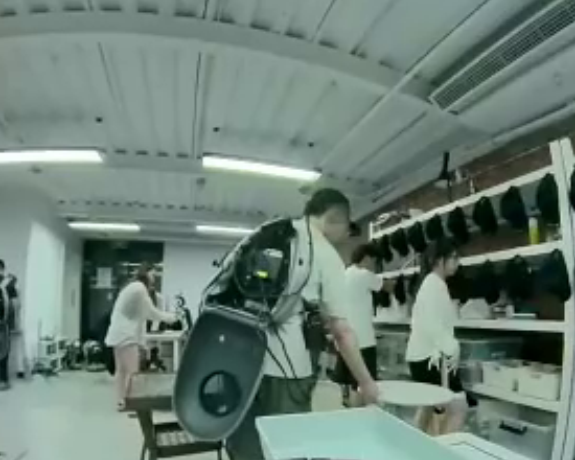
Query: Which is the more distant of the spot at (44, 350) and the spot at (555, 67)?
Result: The spot at (44, 350)
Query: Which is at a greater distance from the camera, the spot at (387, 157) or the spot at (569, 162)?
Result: The spot at (387, 157)
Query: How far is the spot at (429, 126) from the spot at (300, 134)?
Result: 1.43 metres
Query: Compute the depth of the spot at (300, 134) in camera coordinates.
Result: 3.67 metres
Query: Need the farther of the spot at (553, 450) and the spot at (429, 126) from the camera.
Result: The spot at (429, 126)
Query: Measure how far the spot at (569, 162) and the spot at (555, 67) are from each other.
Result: 0.83 metres
